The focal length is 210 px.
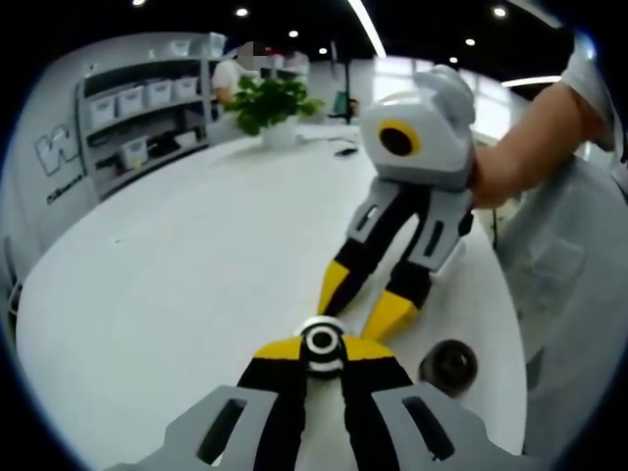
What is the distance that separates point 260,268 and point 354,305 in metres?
0.101

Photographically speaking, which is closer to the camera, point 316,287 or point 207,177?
point 316,287

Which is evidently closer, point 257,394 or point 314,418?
point 257,394

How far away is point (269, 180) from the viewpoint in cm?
42.9

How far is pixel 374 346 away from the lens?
0.305 ft

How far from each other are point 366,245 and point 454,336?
0.356 feet

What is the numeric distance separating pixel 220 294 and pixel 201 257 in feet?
0.235

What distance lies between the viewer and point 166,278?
0.191 metres

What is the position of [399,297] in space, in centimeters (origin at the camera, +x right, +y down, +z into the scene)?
(4.9, 3.4, 11.8)

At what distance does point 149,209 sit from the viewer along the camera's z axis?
1.171ft

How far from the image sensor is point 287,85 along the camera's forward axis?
1.903 feet

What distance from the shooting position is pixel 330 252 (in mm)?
225

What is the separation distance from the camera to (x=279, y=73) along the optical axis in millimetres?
2803

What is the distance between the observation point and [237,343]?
0.451 ft

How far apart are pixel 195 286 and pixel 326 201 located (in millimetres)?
228

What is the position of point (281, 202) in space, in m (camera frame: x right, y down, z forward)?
(-0.062, -0.063, 0.331)

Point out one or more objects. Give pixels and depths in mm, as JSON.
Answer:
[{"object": "wheel", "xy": [323, 339], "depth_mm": 127}]

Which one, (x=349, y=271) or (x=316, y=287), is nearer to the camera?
(x=349, y=271)
